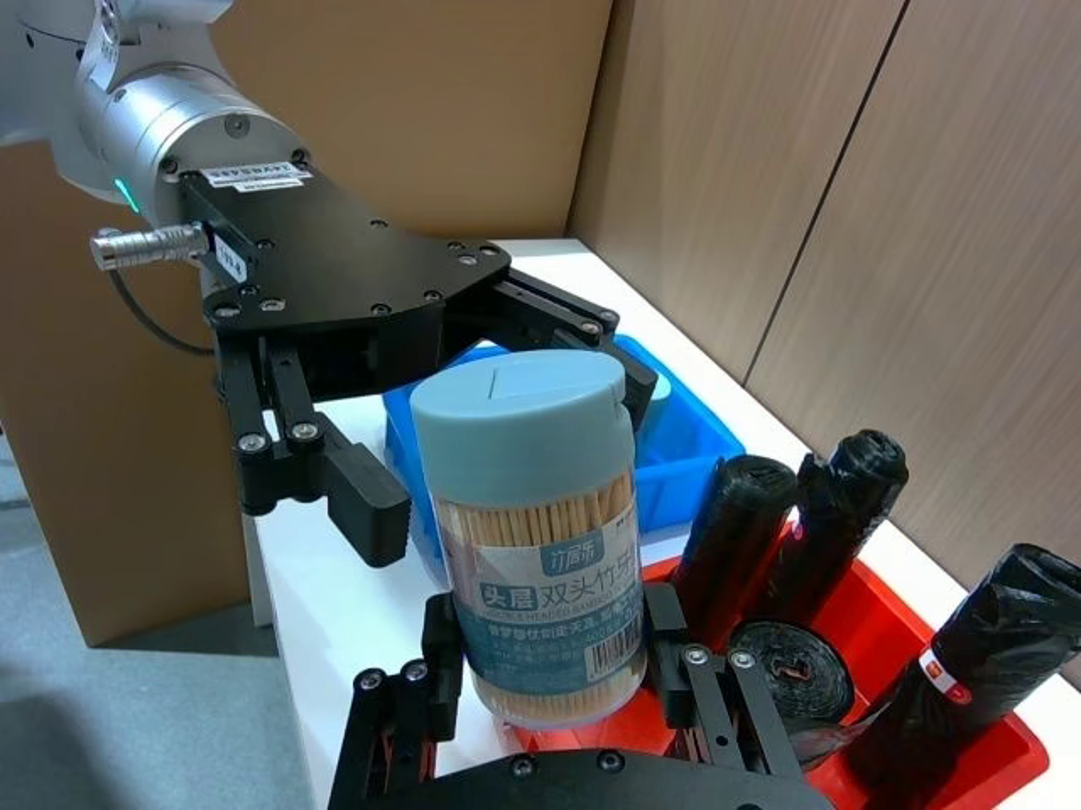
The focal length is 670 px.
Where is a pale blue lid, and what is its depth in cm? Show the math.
Pixel: (524, 429)
Edges: (420, 443), (627, 414)
Apparent size = √((627 − 420)² + (443 − 414)²) = 209 px
Physical size ≈ 4.2 cm
Depth = focal length × physical size ÷ apparent size = 670 × 4.2 ÷ 209 = 13.5 cm
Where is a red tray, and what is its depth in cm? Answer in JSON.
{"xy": [865, 620], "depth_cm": 41.3}
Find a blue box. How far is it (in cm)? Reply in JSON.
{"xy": [681, 442], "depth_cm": 54.7}
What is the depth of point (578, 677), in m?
0.14
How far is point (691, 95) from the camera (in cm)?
71.8
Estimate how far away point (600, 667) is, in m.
0.14
